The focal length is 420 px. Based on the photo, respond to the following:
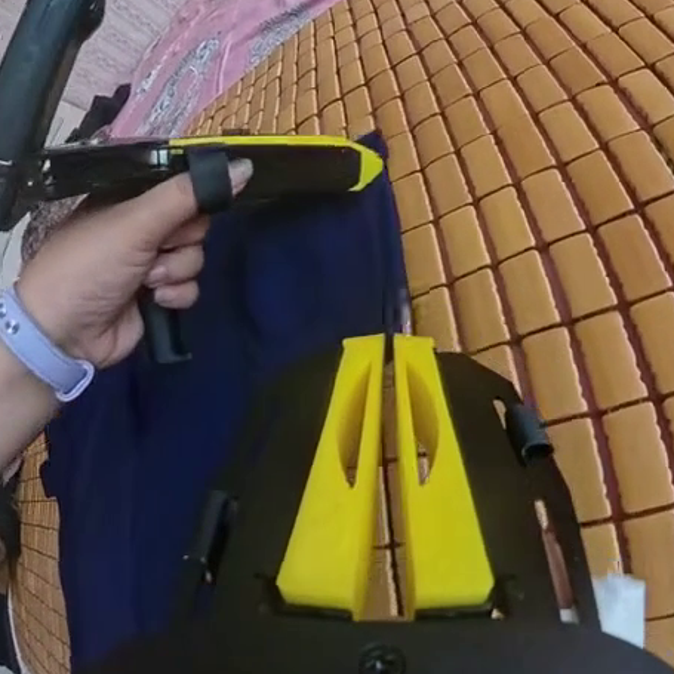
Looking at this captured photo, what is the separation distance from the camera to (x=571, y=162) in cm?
15.9

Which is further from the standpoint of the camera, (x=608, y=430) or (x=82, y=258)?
(x=82, y=258)

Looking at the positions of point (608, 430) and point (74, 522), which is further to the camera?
point (74, 522)

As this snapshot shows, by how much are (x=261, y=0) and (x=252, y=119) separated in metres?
0.37

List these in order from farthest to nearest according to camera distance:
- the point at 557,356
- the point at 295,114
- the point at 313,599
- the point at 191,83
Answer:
1. the point at 191,83
2. the point at 295,114
3. the point at 557,356
4. the point at 313,599

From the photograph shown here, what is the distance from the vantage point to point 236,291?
277 mm

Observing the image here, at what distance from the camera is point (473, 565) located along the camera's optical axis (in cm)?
5.9

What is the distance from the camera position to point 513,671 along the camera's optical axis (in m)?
0.04

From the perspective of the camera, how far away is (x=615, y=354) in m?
0.13

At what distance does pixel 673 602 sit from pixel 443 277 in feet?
0.53

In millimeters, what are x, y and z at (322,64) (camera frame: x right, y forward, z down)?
(-18, 322, -238)

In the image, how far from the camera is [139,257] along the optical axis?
0.18 metres

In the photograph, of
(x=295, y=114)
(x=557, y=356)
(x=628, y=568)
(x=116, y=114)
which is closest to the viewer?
(x=628, y=568)

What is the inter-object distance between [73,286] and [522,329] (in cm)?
19.5

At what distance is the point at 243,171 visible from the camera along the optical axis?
0.588 ft

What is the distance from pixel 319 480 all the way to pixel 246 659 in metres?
0.04

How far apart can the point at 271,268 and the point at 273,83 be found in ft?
0.80

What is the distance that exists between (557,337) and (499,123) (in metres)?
0.12

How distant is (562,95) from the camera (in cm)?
16.8

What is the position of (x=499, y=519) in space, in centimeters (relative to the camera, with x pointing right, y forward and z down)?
(2.8, 6.5, 3.2)

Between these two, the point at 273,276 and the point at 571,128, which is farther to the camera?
the point at 273,276

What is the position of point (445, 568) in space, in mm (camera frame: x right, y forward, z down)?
(17, 59, 37)

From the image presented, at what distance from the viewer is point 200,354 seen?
287 mm
